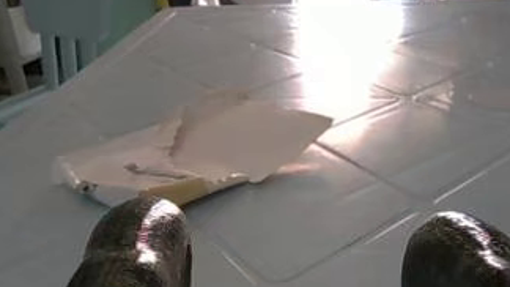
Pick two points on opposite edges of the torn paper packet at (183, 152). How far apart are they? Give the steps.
Physical span: about 17.2 cm
Edges: (69, 187), (315, 113)
Apparent span = sqrt((315 - 69)^2 + (187 - 113)^2) = 257 px
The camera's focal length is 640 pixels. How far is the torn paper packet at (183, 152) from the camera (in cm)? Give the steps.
Depth = focal length * physical span / apparent span = 640 * 17.2 / 257 = 42.8 cm
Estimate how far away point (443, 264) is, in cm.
9.0
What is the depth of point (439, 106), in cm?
48.0
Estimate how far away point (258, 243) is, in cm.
32.5
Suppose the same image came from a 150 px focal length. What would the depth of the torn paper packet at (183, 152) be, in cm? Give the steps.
Depth = focal length * physical span / apparent span = 150 * 17.2 / 257 = 10.0 cm
